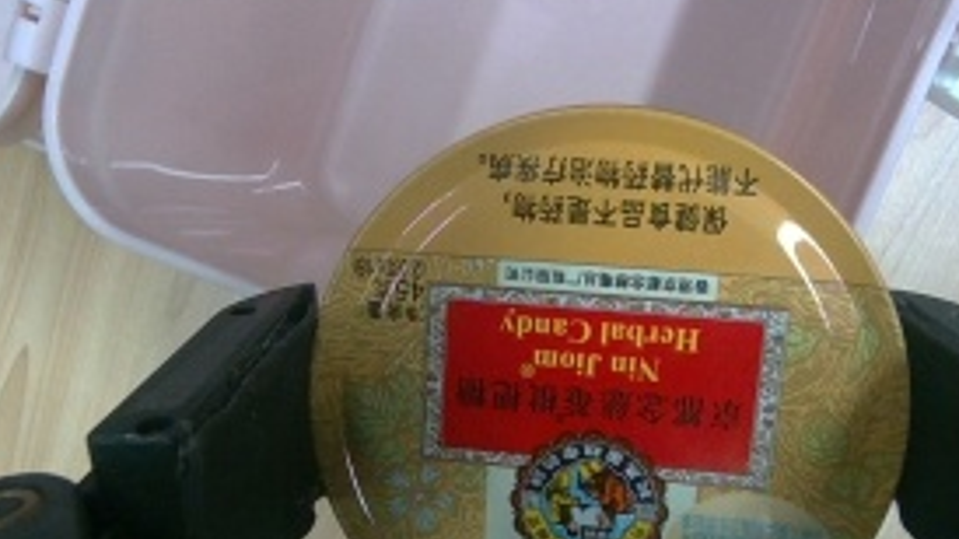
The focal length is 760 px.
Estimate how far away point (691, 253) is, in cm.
8.2
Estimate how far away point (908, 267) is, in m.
0.256
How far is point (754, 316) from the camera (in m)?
0.083
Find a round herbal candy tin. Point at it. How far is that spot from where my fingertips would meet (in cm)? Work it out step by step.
Where the fingertips would meet: pixel (589, 362), depth ≈ 11.4 cm
Round herbal candy tin: pixel (610, 365), depth ≈ 8.4 cm
Ahead = object depth - fingertip depth = 8.4 - 11.4 = -3.0 cm
Right of the fingertips ≈ 0.0 cm
Down from the fingertips ≈ -0.2 cm
Total distance = √(ahead² + right² + down²) = √((-3.0)² + 0.0² + (-0.2)²) = 3.0 cm
